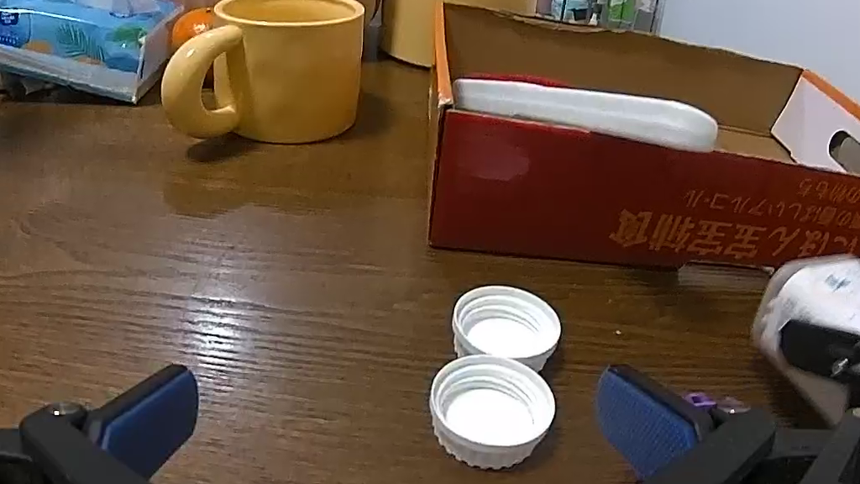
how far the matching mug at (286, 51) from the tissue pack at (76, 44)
6.6 inches.

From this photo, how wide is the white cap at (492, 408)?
1.6 inches.

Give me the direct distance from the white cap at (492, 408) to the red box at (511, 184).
4.3 inches.

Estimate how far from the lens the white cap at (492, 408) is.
7.9 inches.

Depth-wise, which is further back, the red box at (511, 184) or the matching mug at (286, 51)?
The matching mug.

